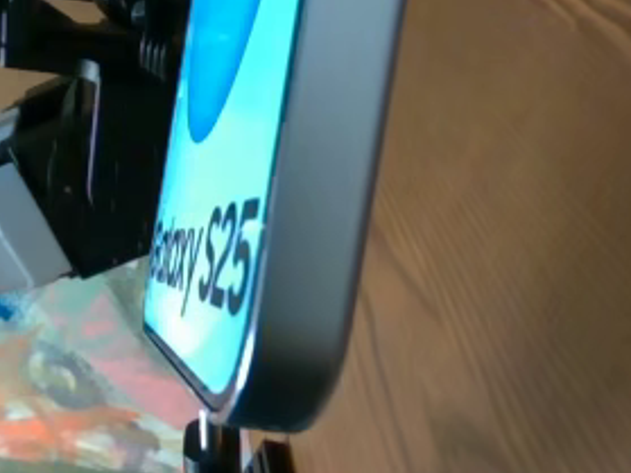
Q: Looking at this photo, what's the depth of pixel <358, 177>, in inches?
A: 2.1 in.
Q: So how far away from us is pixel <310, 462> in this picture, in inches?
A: 22.7 in or so.
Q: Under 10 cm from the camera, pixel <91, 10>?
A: No
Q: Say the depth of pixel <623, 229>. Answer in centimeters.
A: It's about 37.6 cm away.
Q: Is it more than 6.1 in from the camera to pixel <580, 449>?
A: Yes
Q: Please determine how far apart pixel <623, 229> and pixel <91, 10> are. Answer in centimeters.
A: I get 26.6 cm.
